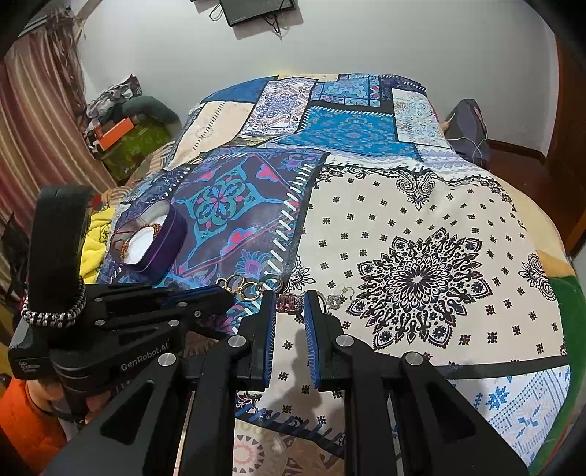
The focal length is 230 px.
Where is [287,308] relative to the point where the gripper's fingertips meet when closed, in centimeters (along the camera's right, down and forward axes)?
(0.0, 1.5, 4.2)

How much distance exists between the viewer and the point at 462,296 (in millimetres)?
100

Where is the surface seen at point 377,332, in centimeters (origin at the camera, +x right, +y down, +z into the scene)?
(5.8, 5.8, 12.8)

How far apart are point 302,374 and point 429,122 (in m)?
0.586

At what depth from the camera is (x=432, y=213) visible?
17.2 cm

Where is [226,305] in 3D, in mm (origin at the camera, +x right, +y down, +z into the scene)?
(-48, 51, 175)

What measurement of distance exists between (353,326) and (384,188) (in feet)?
0.443

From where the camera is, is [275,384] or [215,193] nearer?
[275,384]

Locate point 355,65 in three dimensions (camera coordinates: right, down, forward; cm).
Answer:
(40.5, -102.6, 97.3)

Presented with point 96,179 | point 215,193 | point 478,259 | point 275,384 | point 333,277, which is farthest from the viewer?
point 96,179

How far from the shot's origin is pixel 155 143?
141.9 cm

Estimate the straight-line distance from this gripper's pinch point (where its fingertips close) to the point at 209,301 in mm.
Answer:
67

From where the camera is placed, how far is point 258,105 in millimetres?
586

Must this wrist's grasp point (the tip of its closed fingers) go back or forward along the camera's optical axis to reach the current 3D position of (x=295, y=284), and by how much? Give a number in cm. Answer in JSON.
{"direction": "forward", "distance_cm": 5.7}

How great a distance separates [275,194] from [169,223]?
11.8 cm

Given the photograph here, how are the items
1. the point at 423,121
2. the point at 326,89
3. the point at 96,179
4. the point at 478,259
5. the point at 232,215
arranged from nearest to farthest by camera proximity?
the point at 478,259 → the point at 232,215 → the point at 423,121 → the point at 326,89 → the point at 96,179

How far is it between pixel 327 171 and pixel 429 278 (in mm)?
160

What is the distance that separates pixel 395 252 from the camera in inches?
6.75

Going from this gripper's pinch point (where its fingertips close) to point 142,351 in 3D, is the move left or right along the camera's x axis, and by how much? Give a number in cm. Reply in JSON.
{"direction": "left", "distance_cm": 7.2}

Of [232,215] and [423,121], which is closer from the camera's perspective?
[232,215]

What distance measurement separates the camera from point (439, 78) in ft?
2.760

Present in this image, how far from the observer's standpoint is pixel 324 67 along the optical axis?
1.029 meters

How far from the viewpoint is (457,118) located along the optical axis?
34.52 inches

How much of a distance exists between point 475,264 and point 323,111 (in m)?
0.527

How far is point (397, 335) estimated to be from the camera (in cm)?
11.6

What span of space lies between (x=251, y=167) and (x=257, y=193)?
0.055 metres

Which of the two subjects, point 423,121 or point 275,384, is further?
point 423,121
